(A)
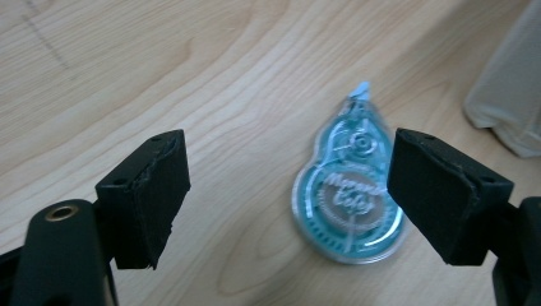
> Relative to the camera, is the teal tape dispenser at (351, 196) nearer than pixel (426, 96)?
yes
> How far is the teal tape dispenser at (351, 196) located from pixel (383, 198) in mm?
15
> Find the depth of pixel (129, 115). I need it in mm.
154
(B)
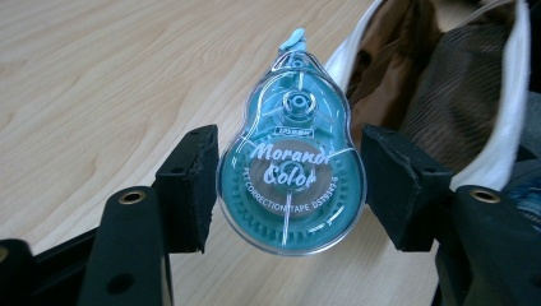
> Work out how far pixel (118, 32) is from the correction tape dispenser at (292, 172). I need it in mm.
333
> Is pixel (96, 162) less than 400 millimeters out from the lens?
yes
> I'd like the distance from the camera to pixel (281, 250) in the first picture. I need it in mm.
125
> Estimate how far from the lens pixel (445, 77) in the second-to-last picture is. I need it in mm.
173
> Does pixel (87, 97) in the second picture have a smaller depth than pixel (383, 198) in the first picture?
no
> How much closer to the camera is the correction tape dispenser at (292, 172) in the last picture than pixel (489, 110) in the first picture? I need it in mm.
61
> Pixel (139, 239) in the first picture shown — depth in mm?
68
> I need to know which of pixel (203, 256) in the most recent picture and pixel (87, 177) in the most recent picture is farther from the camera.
pixel (87, 177) in the most recent picture
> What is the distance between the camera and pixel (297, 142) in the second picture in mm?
89
